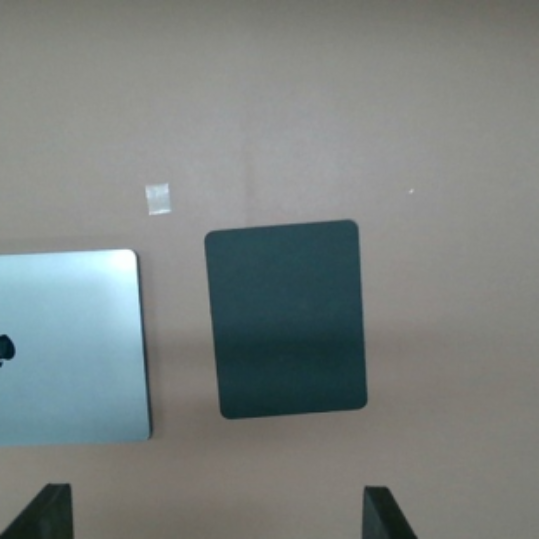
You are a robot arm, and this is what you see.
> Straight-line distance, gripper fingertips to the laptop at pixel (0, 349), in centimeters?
44.8 cm away.
